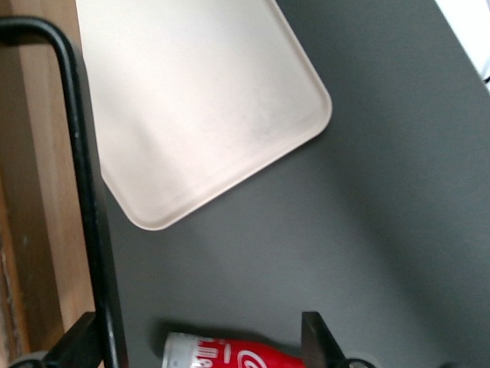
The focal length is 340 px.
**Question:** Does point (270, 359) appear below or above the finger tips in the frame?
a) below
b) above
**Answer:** a

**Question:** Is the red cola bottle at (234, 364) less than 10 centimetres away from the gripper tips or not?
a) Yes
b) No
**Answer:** b

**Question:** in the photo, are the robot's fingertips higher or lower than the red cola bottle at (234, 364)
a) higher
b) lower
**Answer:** a

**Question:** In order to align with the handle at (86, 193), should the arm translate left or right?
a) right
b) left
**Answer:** b

